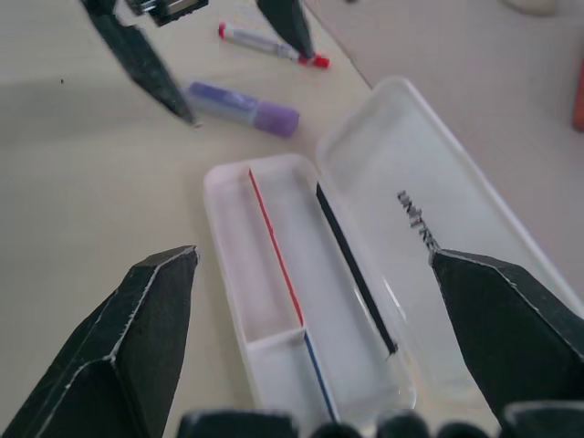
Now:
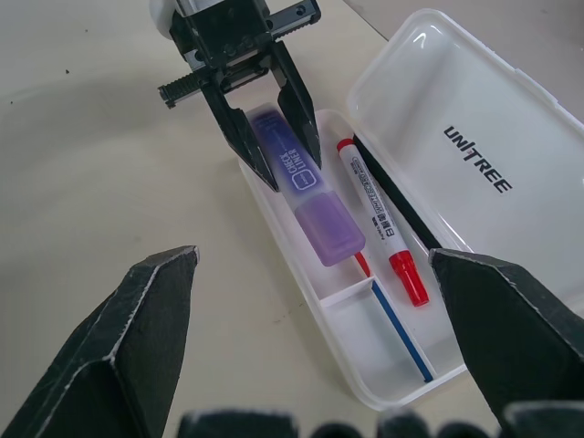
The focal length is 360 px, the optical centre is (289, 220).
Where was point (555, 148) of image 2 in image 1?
[487, 231]
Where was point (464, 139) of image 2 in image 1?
[412, 205]
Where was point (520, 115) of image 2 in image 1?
[462, 194]
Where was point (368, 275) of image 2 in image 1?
[301, 324]
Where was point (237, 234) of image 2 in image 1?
hidden
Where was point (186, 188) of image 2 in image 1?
[146, 211]
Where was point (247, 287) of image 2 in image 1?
hidden
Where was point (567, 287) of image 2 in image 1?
hidden
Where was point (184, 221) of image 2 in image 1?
[136, 243]
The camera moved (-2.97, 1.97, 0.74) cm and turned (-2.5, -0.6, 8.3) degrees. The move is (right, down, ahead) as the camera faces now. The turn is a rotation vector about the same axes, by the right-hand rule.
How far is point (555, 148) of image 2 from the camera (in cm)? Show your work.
Match in image 1: (487, 231)
Lens distortion: small
Without the rotation = (487, 231) rotated by (2.5, 0.6, -8.3) degrees = (491, 186)
Shift in x = 491 - 555 = -64 px
Pixels from centre = 491 - 289 = 202 px
Depth = (focal length * move right - pixels from centre * move ahead) / shift = (360 * (-2.97) - 202 * 0.74) / (-64) = (-1069.2 - 149.48) / (-64) = -1218.68 / (-64) = 19.0 cm
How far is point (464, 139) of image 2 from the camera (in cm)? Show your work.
Match in image 1: (412, 205)
Lens distortion: small
Without the rotation = (412, 205) rotated by (2.5, 0.6, -8.3) degrees = (412, 171)
Shift in x = 412 - 464 = -52 px
Pixels from centre = 412 - 289 = 123 px
Depth = (focal length * move right - pixels from centre * move ahead) / shift = (360 * (-2.97) - 123 * 0.74) / (-52) = (-1069.2 - 91.02) / (-52) = -1160.22 / (-52) = 22.3 cm
